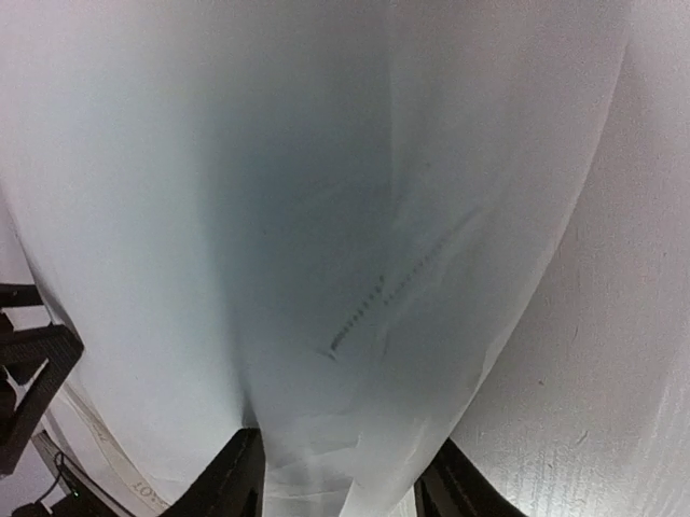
Which is further into the scene, the spot at pixel (404,102) or the spot at pixel (165,223)? -> the spot at pixel (165,223)
From this vantage point, how far off is the spot at pixel (77,397) (cm)? -> approximately 25.0 cm
How far from the camera would you say the spot at pixel (177,93) is (cm)? -> approximately 9.6 cm
what is distance of the spot at pixel (466,240) to the camera
Use cm. -> approximately 7.2 cm
Looking at this photo, what's the depth of the spot at pixel (327,434) (cm)? -> approximately 10.3 cm
How far does the spot at pixel (154,265) lie from the point of view of this shot (cm)? -> approximately 11.2 cm
how far between the spot at pixel (404,102) and the spot at pixel (177,93)
Use cm. -> approximately 7.0 cm
